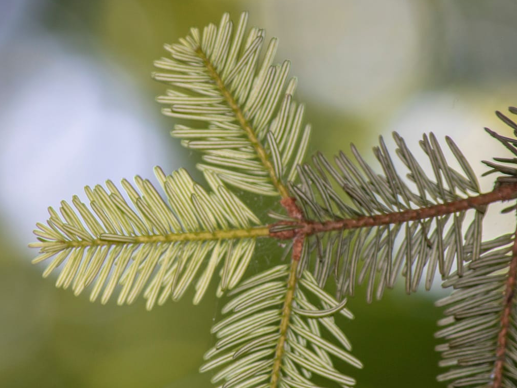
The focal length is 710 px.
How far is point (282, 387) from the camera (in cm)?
22.2
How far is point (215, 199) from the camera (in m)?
0.221
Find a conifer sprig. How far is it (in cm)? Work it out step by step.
Position in the image: (150, 239)
Endpoints: (33, 247), (266, 229)
Size in pixels = sqrt((266 - 33)**2 + (247 - 229)**2) = 234 px
Real size ~ 7.2 cm
Distance from the camera = focal length * real size / size in pixels = 710 * 7.2 / 234 = 21.8 cm
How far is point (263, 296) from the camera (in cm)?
22.4
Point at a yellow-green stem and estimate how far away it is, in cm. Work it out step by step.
Position in the image: (166, 237)
Endpoints: (31, 245), (270, 231)
Size in pixels = sqrt((270 - 31)**2 + (245 - 231)**2) = 239 px
Real size ~ 7.4 cm
Distance from the camera = focal length * real size / size in pixels = 710 * 7.4 / 239 = 22.0 cm
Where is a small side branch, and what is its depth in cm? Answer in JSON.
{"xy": [505, 310], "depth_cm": 21.2}
